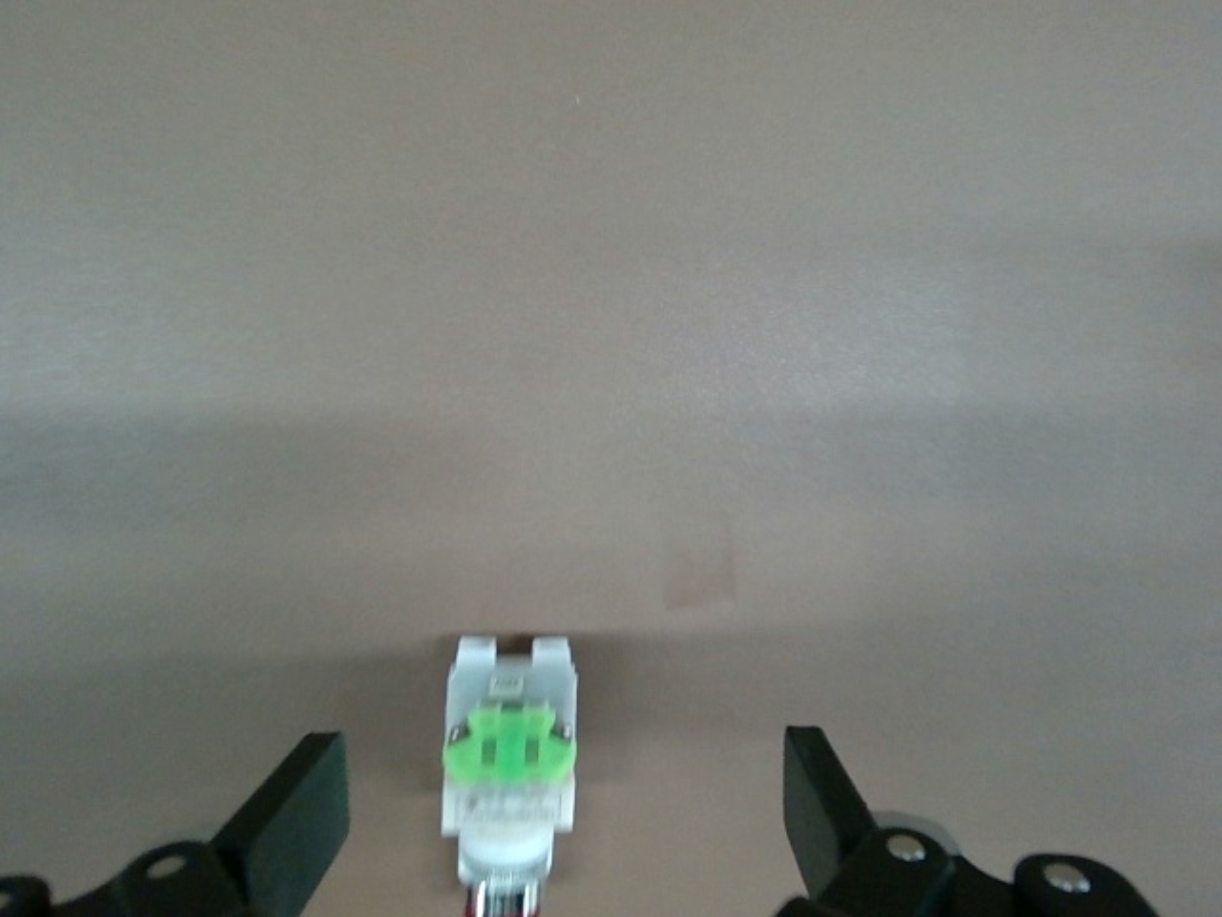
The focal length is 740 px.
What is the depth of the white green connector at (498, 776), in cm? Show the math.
Physical size ≈ 3.7 cm
Opposite edges: (443, 776), (575, 776)
Size in the image = 575 - 443 = 132 px
Distance = focal length · physical size / size in the image = 740 · 3.7 / 132 = 20.7 cm
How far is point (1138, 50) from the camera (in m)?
0.247
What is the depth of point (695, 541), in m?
0.234
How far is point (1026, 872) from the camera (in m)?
0.098
